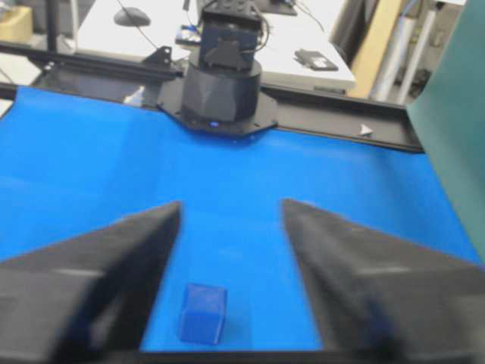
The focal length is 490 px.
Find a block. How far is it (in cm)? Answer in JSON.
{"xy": [202, 312], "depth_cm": 42.5}
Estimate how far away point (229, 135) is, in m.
0.753
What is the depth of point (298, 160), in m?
0.753
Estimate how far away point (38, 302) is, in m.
0.081
